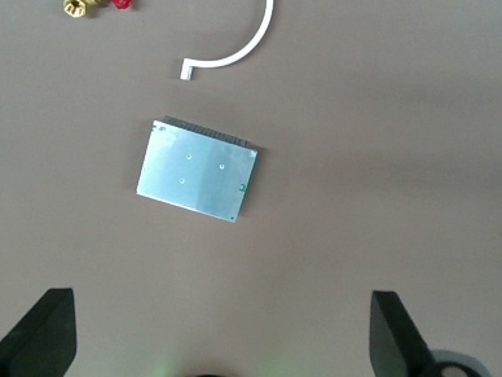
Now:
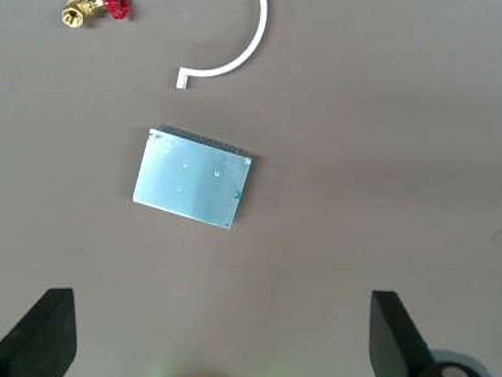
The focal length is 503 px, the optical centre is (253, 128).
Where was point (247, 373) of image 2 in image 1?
[252, 367]
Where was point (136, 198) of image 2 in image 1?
[140, 191]
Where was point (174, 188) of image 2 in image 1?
[178, 181]
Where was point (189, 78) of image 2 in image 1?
[194, 69]
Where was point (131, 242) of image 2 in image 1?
[135, 235]
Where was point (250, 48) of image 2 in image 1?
[256, 38]
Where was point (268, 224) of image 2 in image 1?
[274, 218]
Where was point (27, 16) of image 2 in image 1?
[29, 5]
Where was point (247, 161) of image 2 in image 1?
[253, 153]
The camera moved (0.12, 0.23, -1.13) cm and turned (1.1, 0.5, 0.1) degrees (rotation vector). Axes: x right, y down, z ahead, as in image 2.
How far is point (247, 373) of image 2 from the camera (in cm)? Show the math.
Match in image 1: (252, 367)
Lens distortion: small
With the camera's turn undone = (252, 367) rotated by (-1.1, -0.5, -0.1) degrees = (248, 379)
Disparity in y = 379 - 373 = 6 px, too small to triangulate
Depth ≈ 72.6 cm
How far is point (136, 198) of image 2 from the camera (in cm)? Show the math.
Match in image 1: (140, 191)
Lens distortion: small
With the camera's turn undone = (140, 191) rotated by (-1.1, -0.5, -0.1) degrees = (135, 201)
Disparity in y = 201 - 198 = 3 px, too small to triangulate
Depth ≈ 63.1 cm
